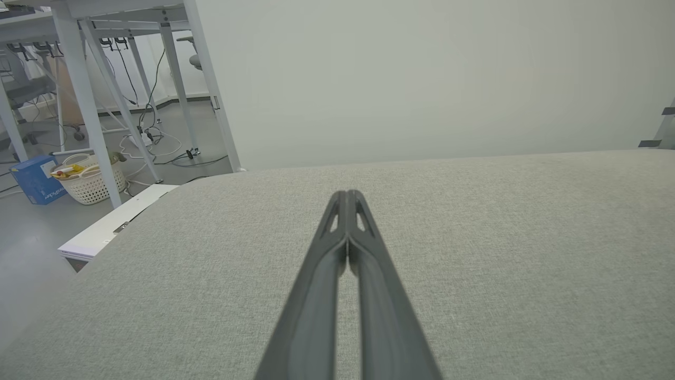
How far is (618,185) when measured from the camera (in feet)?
1.159

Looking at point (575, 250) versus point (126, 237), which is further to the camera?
point (126, 237)

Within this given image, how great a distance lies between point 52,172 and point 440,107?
5.094 ft

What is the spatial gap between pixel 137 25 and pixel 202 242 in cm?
149.1

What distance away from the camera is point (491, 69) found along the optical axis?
23.61 inches

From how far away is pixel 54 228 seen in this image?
3.453 ft

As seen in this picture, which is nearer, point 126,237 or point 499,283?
point 499,283

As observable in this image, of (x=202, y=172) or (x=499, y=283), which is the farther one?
(x=202, y=172)

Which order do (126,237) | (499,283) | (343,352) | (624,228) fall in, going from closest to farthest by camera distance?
(343,352), (499,283), (624,228), (126,237)

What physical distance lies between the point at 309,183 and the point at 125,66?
98.90 inches

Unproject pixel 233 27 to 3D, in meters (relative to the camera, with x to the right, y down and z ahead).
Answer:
(-0.241, -0.352, 0.585)

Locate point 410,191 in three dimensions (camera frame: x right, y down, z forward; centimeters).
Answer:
(10.4, 1.6, 37.6)

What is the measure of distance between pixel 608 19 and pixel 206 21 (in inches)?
35.41

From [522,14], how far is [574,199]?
44.7cm

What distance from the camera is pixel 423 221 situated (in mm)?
314

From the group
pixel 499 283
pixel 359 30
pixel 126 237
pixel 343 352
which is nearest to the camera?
pixel 343 352

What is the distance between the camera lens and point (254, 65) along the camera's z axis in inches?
24.62

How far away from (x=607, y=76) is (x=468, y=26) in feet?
1.228

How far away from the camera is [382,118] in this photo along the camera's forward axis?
674 mm

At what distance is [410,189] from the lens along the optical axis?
1.243ft

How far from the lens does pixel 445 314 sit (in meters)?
0.217

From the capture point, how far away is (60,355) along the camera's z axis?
20.7 cm

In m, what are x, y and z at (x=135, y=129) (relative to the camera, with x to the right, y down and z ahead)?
(-0.964, -0.240, 1.195)
